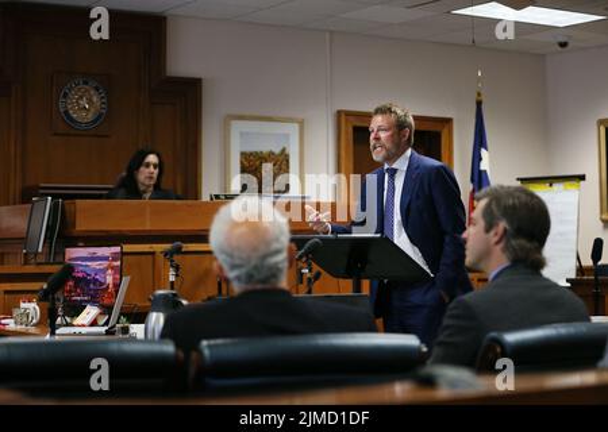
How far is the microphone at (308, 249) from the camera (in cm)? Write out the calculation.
Edges: (319, 238), (297, 260)
Physical size across the line of sight ≈ 11.3 cm
Apparent size = √((319 − 297)² + (260 − 238)²) = 31 px
Focal length ≈ 1020 px
Depth = focal length × physical size ÷ apparent size = 1020 × 11.3 ÷ 31 = 371.8 cm
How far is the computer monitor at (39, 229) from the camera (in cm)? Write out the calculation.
Edges: (42, 197), (31, 254)
Physical size across the line of sight ≈ 32.3 cm
Apparent size = √((42 − 31)² + (254 − 197)²) = 58 px
Depth = focal length × physical size ÷ apparent size = 1020 × 32.3 ÷ 58 = 568.0 cm
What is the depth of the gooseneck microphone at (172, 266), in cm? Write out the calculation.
Edges: (176, 241), (171, 290)
Physical size across the line of sight ≈ 21.1 cm
Apparent size = √((176 − 171)² + (290 − 241)²) = 49 px
Depth = focal length × physical size ÷ apparent size = 1020 × 21.1 ÷ 49 = 439.2 cm
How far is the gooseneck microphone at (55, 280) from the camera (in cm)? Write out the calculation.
Edges: (72, 265), (40, 300)
Physical size across the line of sight ≈ 15.8 cm
Apparent size = √((72 − 40)² + (300 − 265)²) = 47 px
Depth = focal length × physical size ÷ apparent size = 1020 × 15.8 ÷ 47 = 342.9 cm
